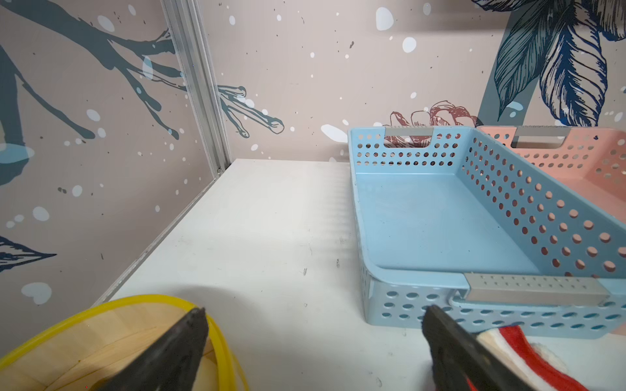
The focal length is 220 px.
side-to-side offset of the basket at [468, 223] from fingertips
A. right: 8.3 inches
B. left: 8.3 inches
A

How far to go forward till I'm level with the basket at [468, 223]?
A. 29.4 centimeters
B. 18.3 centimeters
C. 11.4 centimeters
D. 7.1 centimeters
B

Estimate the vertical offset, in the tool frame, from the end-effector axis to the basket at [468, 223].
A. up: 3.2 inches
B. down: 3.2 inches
B

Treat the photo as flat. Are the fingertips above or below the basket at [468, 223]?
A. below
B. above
A

